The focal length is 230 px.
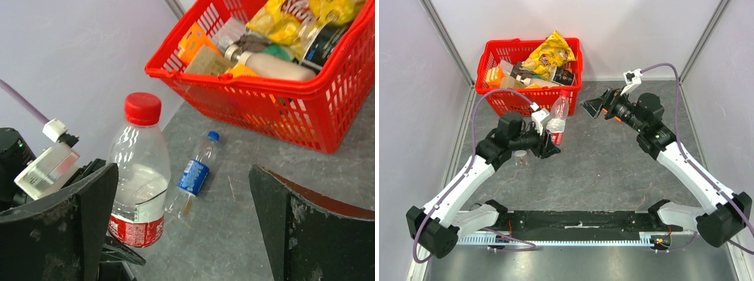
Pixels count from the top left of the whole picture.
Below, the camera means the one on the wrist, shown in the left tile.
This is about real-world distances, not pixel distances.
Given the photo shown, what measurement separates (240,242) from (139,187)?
31.6cm

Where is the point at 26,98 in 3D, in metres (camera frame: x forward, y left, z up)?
(0.623, 0.439, 0.119)

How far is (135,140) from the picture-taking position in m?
0.217

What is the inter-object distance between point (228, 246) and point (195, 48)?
1.508 feet

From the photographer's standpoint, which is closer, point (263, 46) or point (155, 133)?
point (155, 133)

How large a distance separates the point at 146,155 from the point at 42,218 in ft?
0.494

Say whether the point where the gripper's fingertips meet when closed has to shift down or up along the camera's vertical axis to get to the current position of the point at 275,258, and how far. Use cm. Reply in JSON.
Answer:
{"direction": "down", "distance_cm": 3.8}

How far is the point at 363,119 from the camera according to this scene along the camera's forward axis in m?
0.440

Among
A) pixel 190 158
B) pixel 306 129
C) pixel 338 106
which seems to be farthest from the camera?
pixel 190 158

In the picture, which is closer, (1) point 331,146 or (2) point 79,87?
(1) point 331,146

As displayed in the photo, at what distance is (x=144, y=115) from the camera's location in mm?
210

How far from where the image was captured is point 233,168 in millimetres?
556

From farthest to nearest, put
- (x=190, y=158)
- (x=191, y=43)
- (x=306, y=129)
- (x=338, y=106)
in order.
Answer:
(x=190, y=158)
(x=191, y=43)
(x=306, y=129)
(x=338, y=106)

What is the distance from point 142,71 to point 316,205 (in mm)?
781

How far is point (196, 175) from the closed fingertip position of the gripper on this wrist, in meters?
0.406

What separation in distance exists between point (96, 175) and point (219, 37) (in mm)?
610

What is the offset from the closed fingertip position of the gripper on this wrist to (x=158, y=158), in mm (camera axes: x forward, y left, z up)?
(81, 26, 1)

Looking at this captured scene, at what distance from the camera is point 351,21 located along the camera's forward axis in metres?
0.431

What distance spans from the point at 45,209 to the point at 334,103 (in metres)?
0.410

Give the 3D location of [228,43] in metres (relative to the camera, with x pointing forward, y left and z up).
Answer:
(0.617, -0.113, 0.264)

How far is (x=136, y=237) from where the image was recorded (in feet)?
0.861

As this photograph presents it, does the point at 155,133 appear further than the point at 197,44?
No

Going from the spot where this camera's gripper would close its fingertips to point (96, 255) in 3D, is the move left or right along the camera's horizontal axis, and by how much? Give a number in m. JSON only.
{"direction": "left", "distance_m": 0.043}

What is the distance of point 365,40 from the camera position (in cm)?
31.7

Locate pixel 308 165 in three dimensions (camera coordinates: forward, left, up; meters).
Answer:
(0.457, -0.243, -0.048)

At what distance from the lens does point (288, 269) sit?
95 millimetres

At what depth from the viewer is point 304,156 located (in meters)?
0.470
